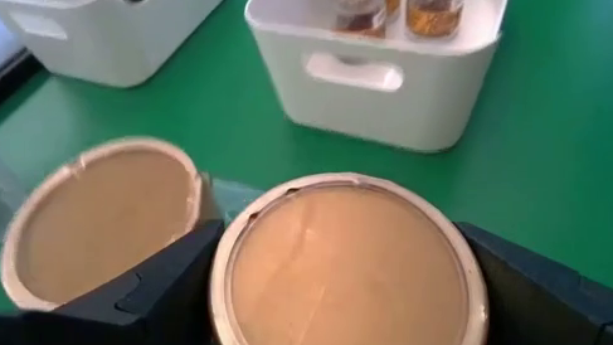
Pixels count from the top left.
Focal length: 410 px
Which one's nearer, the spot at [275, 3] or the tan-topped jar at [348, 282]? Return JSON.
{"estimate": "tan-topped jar at [348, 282]"}
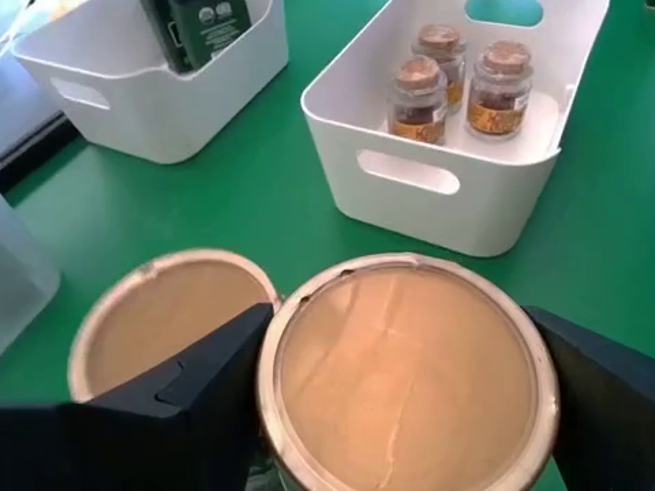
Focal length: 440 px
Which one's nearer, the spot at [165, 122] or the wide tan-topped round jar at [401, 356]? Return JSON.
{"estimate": "wide tan-topped round jar at [401, 356]"}
